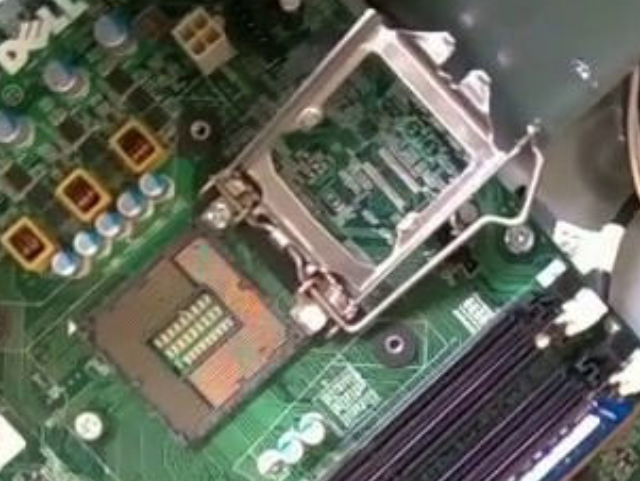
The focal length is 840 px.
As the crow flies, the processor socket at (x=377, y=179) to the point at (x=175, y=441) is 86 mm.
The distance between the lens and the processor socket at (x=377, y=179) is 223 mm.
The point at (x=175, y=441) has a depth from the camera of 219 mm.
